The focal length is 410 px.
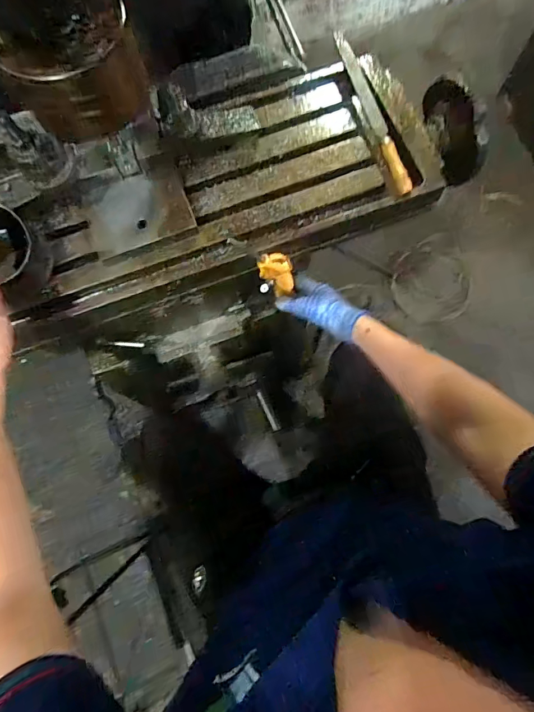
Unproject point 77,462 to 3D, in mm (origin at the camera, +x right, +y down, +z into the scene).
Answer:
(-647, 364, 1402)

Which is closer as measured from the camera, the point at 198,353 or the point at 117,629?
the point at 198,353

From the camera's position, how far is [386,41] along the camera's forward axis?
5.957ft

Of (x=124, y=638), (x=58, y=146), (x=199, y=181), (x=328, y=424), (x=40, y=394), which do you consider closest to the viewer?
(x=58, y=146)

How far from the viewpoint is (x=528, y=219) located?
1.409m

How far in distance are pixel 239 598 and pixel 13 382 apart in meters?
1.086

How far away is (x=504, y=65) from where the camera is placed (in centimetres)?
161.1

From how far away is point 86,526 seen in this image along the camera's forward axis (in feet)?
4.479

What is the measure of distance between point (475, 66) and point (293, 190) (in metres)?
1.708

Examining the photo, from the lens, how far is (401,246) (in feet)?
4.682

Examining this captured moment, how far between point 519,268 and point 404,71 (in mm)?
1076

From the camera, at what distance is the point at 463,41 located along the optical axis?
168.9 centimetres

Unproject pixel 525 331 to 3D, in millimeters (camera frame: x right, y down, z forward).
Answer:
(959, -93, 1528)

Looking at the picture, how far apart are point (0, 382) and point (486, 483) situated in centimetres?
47.9

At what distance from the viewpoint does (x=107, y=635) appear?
3.775 ft

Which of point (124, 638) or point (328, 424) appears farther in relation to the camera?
point (124, 638)

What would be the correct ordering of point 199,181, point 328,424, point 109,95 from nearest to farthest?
point 109,95 < point 199,181 < point 328,424

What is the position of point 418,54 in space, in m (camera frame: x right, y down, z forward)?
(0.663, -1.317, 1.798)

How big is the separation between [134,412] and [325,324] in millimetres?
736

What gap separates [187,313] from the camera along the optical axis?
667mm

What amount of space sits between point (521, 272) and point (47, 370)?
166.8 cm

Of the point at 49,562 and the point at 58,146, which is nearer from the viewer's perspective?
the point at 58,146

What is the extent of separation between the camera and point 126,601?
119.2cm
